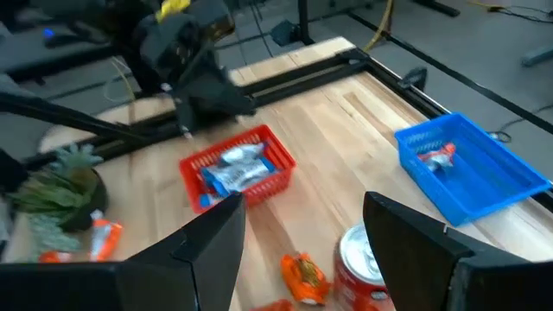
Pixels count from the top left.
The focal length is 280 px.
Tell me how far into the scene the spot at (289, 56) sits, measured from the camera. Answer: Somewhere near 73.2 cm.
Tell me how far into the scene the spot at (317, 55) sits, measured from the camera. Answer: Somewhere near 71.4 cm.
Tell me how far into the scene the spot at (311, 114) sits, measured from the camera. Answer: Somewhere near 56.1 cm.
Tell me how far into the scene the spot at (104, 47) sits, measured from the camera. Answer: Somewhere near 83.6 cm.
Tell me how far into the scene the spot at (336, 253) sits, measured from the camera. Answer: Somewhere near 24.3 cm.
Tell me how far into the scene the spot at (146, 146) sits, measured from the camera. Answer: Somewhere near 55.5 cm.
